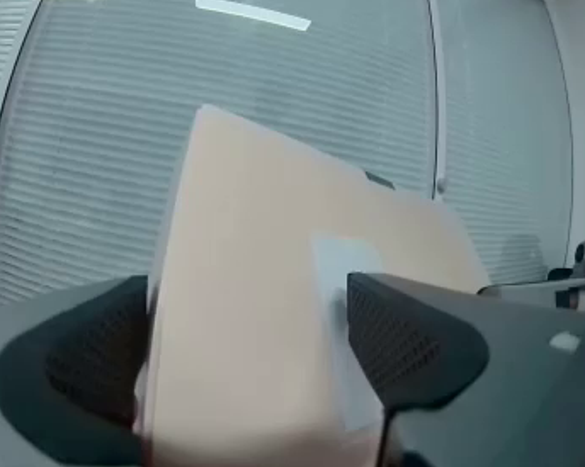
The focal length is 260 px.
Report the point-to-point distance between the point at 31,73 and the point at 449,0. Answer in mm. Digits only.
1264
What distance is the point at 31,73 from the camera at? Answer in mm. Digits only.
313
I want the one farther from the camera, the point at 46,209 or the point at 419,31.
point at 419,31
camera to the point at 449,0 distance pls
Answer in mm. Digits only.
580
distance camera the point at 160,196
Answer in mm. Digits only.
466
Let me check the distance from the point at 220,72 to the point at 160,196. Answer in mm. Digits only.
291
